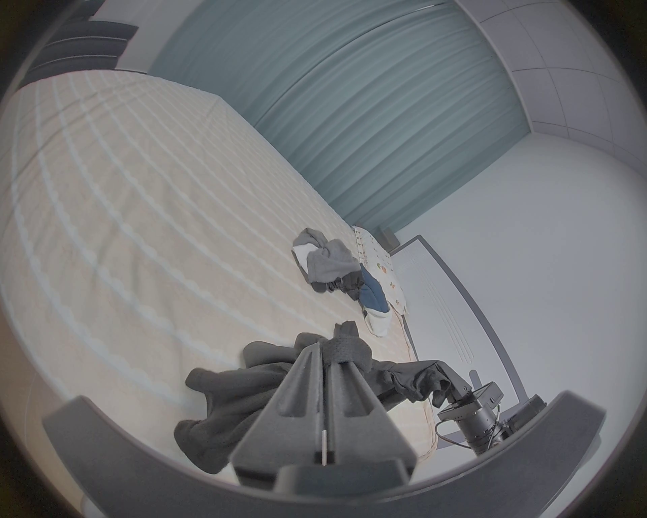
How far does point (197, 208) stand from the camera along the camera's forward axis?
31.5 centimetres

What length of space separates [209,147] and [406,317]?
132.5 cm

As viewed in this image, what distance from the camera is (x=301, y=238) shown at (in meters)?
0.571

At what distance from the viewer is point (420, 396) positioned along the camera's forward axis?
191 millimetres

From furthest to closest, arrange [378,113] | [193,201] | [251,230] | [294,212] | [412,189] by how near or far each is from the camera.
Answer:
[412,189] → [378,113] → [294,212] → [251,230] → [193,201]

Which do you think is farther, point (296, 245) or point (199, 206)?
point (296, 245)

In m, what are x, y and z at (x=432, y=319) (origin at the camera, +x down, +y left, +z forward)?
(0.362, -0.651, 0.901)

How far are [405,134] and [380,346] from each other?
5.369 ft

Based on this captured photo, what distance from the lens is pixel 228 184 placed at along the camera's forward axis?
44.7 centimetres

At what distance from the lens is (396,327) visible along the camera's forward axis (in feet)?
2.987

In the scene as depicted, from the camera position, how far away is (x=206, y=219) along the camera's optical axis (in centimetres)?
32.2

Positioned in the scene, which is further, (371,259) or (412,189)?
(412,189)

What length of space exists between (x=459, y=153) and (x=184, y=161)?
6.823 ft

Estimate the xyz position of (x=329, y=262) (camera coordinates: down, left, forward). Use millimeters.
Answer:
(10, -17, 482)

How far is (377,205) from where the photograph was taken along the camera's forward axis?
64.83 inches

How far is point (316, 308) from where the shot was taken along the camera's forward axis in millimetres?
463

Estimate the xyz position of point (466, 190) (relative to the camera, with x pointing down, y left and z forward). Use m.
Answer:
(-0.684, -1.431, 1.362)

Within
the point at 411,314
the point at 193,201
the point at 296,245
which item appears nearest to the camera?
the point at 193,201

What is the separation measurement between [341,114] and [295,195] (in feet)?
3.219

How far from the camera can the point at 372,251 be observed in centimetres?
112.1

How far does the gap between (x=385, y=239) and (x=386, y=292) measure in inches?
34.30

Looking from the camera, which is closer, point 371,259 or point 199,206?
point 199,206

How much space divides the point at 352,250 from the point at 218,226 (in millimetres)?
834
